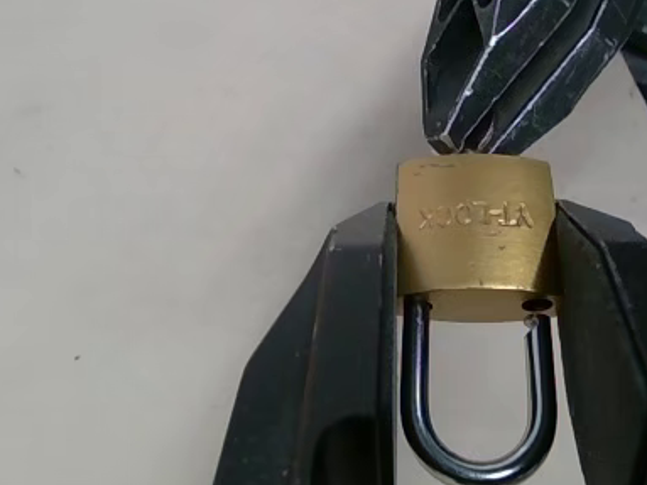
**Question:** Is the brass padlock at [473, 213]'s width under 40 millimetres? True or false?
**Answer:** True.

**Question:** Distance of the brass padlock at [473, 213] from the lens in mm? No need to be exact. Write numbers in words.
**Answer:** Ninety-three millimetres.

